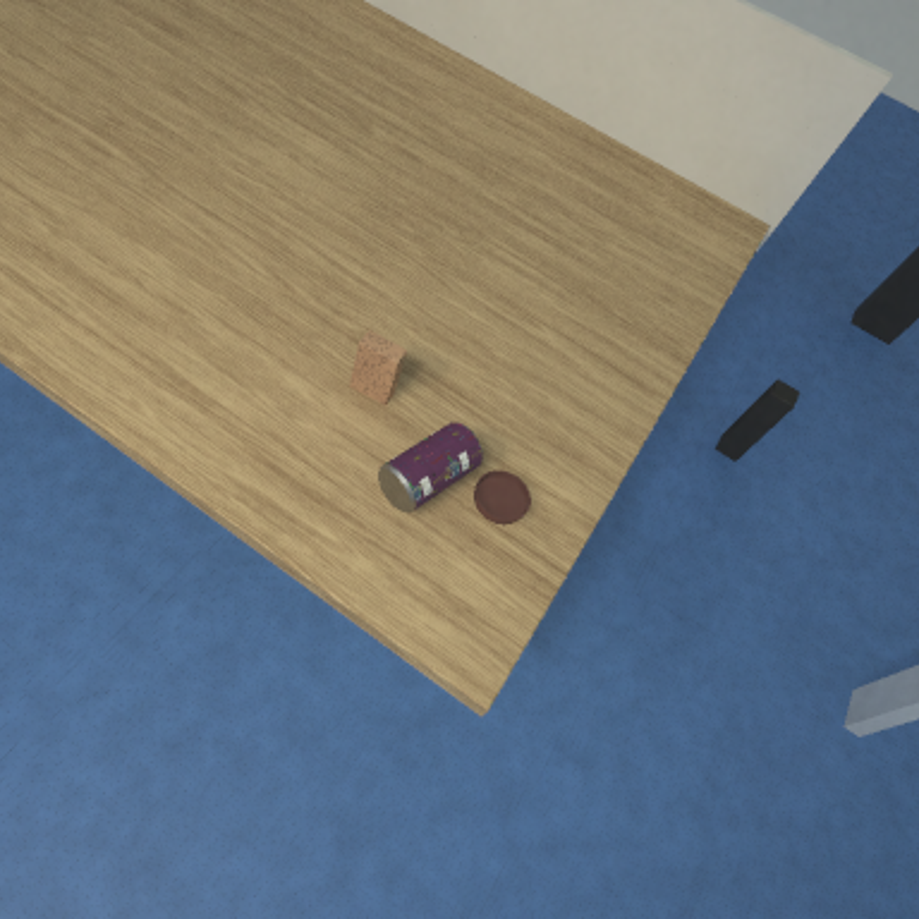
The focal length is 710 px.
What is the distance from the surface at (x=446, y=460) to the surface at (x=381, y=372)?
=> about 150 millimeters
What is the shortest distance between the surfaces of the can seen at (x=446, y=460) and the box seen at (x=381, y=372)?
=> about 85 millimeters
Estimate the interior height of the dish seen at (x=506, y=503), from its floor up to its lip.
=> about 11 millimeters
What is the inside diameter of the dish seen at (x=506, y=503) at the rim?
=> about 70 millimeters
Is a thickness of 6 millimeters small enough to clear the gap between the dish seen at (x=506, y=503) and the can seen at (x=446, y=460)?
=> yes
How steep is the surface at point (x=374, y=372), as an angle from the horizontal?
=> about 90°
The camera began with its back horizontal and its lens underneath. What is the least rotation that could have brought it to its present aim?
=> about 36°
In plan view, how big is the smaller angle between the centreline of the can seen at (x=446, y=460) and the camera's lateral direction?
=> about 43°
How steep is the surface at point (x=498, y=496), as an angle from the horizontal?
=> about 1°
